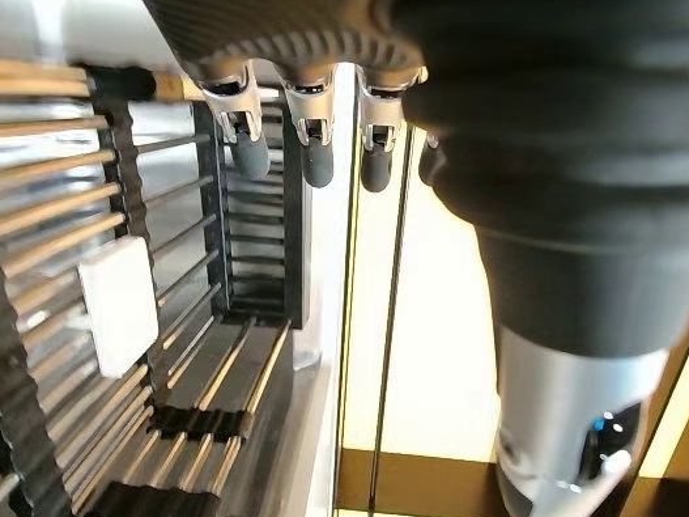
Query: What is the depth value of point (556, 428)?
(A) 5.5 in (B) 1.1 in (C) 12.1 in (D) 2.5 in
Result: D
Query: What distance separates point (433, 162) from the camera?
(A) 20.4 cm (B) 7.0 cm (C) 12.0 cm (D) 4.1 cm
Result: B
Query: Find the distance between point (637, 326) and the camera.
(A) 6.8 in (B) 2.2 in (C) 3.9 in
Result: B
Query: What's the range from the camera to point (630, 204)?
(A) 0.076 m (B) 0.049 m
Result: B
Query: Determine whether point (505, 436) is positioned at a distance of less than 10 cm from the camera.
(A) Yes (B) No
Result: A
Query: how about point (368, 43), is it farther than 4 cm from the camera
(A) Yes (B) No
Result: A
